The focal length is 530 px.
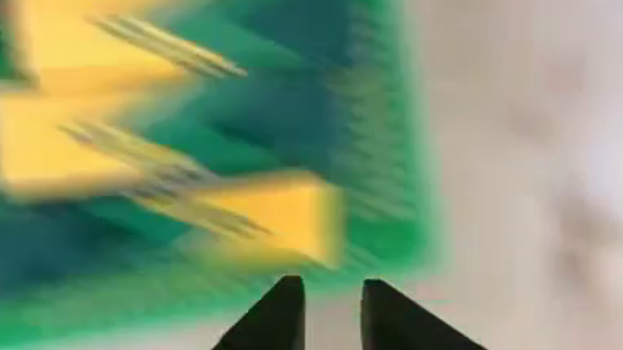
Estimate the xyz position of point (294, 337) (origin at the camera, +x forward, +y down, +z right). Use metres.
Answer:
(0.077, 0.024, -0.003)

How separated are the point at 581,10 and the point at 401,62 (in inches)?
3.74

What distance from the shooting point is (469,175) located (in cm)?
23.5

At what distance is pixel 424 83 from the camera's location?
23.2 centimetres

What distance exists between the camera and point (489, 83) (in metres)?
0.240

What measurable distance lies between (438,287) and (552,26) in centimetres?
13.1

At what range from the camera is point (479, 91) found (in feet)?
0.783

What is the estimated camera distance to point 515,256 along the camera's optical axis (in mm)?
239

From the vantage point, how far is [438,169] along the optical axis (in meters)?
0.232

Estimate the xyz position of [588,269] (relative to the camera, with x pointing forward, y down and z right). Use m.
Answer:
(0.249, 0.045, 0.128)

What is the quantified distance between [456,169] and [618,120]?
0.287ft

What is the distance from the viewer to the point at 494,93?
0.789 ft

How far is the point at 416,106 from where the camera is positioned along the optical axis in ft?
0.757

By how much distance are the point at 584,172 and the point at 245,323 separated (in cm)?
21.9

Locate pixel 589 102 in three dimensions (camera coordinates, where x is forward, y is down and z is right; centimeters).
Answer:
(25.3, -3.3, 12.8)

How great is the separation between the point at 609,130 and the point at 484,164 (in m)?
0.067

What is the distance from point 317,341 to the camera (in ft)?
0.702
